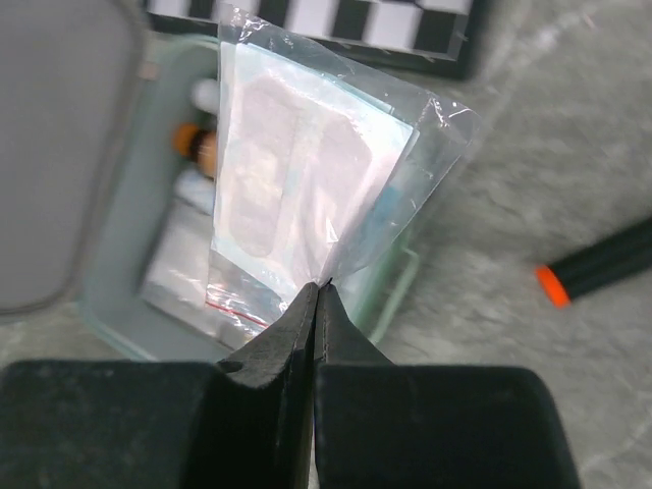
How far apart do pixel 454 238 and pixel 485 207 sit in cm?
3.6

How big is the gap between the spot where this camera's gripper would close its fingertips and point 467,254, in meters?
0.22

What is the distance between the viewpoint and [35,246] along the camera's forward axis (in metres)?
0.28

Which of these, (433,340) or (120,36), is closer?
(120,36)

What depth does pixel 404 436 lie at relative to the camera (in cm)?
3.0

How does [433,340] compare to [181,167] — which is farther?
[181,167]

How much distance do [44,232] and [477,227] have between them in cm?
32.9

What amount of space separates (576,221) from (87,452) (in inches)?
13.92

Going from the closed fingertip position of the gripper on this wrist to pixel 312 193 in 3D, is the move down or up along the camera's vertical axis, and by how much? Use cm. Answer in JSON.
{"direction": "up", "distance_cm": 3.4}

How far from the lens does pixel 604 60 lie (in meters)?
0.30

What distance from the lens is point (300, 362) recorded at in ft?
0.26

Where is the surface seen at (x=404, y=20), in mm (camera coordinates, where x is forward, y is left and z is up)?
(321, -57, 179)

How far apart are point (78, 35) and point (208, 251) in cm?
18.8

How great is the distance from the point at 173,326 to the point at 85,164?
17.0cm

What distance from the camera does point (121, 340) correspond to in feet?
1.09

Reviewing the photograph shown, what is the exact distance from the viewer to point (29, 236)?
0.897ft

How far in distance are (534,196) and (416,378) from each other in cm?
32.9

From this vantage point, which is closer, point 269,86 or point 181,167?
point 269,86

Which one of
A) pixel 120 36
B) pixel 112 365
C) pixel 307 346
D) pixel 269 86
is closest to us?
pixel 112 365

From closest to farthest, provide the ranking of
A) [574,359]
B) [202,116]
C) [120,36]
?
[120,36], [574,359], [202,116]

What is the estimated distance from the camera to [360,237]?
13.2 centimetres

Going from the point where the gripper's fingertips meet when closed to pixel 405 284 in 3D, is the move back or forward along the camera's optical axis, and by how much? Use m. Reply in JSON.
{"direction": "forward", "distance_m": 0.198}

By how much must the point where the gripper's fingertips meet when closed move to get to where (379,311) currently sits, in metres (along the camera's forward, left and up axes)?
(0.201, -0.045, -0.042)

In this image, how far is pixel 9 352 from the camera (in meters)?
0.46

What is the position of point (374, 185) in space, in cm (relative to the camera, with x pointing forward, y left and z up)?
(11.8, -1.2, 1.7)

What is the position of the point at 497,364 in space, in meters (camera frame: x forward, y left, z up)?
(0.330, -0.136, -0.101)

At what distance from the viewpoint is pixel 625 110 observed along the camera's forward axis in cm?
30.2
